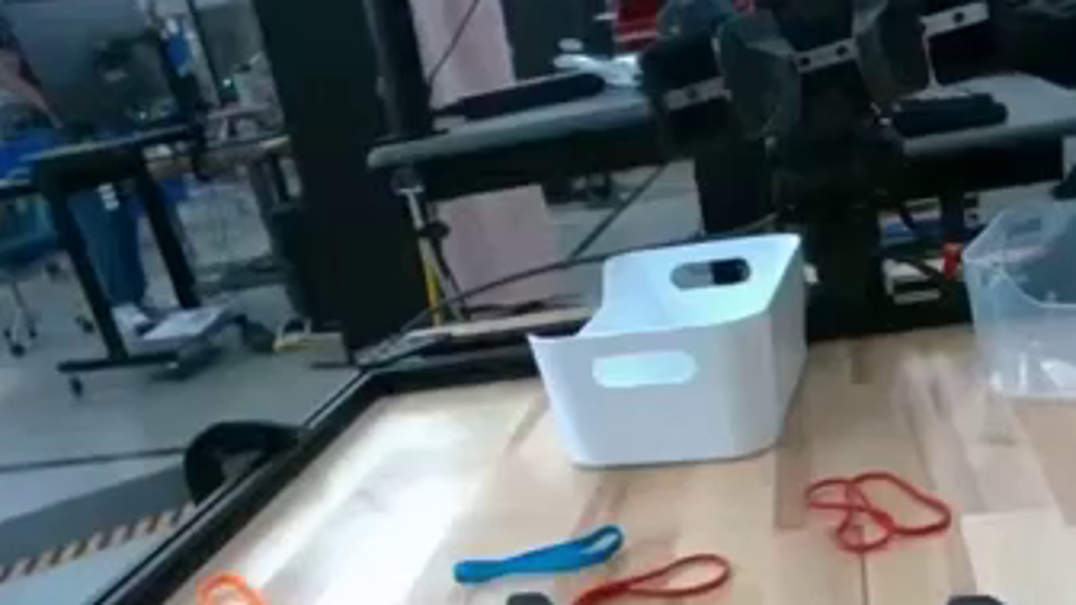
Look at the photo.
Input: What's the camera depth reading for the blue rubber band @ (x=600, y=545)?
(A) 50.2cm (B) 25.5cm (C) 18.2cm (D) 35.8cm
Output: A
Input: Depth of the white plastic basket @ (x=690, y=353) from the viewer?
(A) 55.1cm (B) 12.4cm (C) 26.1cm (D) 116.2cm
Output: A
